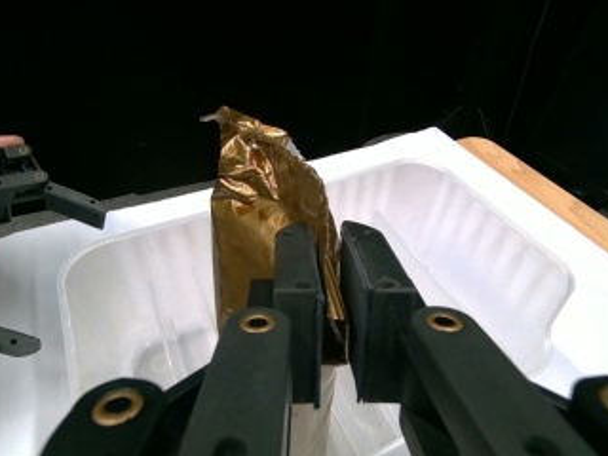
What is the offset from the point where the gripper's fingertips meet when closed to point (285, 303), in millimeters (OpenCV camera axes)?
(-8, 7, -39)

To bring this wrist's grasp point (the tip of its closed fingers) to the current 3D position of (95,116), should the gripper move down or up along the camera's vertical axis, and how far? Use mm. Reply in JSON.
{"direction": "up", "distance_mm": 301}

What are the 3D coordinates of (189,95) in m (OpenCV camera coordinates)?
(-0.319, -0.366, 1.131)

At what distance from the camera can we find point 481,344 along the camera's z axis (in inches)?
2.49

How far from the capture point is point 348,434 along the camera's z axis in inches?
9.30

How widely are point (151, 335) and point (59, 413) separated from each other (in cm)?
6.6

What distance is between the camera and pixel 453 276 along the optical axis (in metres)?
0.278

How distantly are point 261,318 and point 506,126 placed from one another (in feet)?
4.835

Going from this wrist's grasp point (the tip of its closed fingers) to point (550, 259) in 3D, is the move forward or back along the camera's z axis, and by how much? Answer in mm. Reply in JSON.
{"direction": "forward", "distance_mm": 104}

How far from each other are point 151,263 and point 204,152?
109.0cm

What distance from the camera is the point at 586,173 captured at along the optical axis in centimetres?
139.5

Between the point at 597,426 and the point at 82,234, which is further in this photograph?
the point at 82,234

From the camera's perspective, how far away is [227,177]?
0.117 meters

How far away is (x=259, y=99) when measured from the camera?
121.9 centimetres

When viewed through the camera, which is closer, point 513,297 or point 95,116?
point 513,297

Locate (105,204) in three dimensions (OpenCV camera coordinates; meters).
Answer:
(-0.610, -0.073, 1.244)

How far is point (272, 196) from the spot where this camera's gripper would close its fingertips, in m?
0.021

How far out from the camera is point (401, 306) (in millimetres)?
76

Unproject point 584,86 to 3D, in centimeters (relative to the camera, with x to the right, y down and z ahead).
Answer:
(86.2, -43.6, 129.3)

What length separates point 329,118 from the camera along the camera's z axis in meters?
1.358

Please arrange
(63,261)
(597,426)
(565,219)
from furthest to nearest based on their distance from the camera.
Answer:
(565,219) → (63,261) → (597,426)

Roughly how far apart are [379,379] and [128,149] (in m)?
1.230

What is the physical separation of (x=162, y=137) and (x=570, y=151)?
1322 mm

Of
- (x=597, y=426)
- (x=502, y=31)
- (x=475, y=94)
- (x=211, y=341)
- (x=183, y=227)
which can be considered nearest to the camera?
(x=597, y=426)

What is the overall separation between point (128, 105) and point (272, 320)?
3.834ft

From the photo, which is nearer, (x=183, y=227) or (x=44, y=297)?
(x=183, y=227)

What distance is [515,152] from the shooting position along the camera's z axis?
4.787ft
